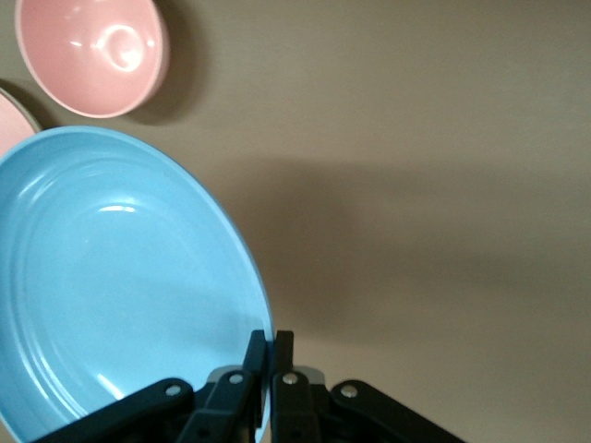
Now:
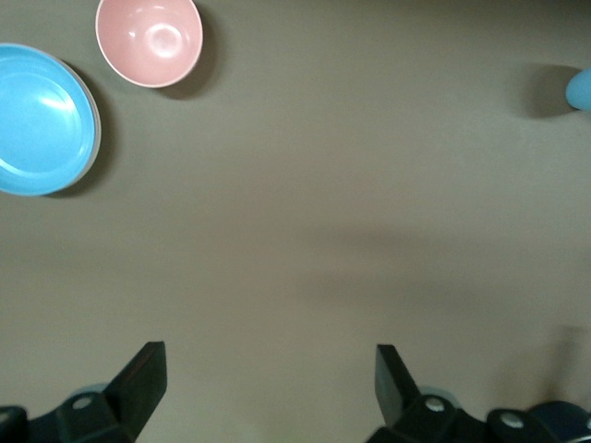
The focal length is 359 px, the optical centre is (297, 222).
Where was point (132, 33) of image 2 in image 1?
[76, 42]
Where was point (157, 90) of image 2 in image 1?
[120, 117]
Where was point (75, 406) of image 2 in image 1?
on the gripper
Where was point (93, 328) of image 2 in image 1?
hidden
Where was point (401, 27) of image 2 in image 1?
out of view
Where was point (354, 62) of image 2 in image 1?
[395, 53]
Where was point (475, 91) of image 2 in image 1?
out of view
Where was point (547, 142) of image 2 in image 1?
out of view
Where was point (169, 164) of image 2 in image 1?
hidden
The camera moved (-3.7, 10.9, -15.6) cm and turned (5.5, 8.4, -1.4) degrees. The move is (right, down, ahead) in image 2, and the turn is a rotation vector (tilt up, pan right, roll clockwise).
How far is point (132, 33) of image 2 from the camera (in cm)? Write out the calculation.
Same point in image 1: (76, 42)
Lens distortion: small
With the camera's turn undone = (76, 42) rotated by (-5.5, -8.4, 1.4) degrees = (13, 61)
Parallax in x = 13 - 132 = -119 px
Pixels from centre = 13 - 297 = -284 px
Depth = (focal length × move right - pixels from centre × move ahead) / parallax = (359 × (-3.7) - (-284) × (-15.6)) / (-119) = (-1328.3 - 4430.4) / (-119) = -5758.7 / (-119) = 48.4 cm
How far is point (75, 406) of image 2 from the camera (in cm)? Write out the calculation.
Same point in image 1: it moves with the camera, so can't triangulate
Depth ≈ 10.2 cm
